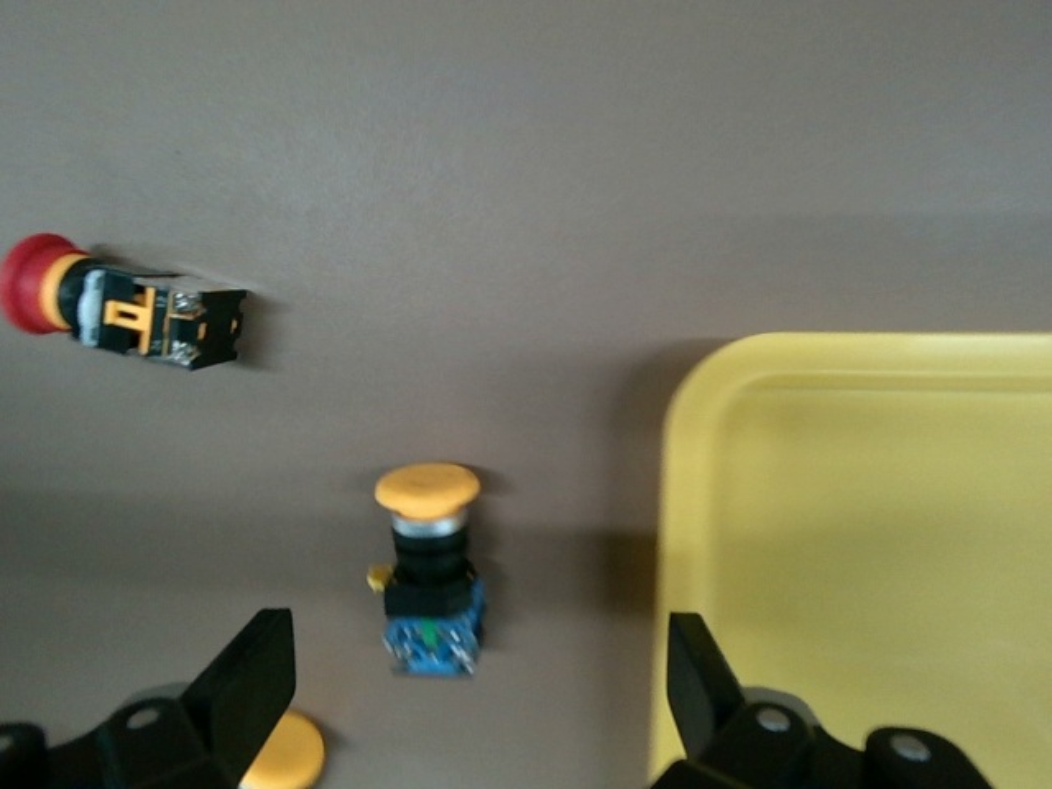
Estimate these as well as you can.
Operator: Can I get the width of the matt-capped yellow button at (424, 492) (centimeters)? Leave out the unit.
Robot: 3.8
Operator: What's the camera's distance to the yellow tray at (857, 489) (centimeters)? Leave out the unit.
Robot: 24.8
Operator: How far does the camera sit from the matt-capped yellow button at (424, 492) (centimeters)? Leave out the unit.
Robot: 23.5
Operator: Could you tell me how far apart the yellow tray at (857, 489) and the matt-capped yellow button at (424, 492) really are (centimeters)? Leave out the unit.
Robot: 16.8
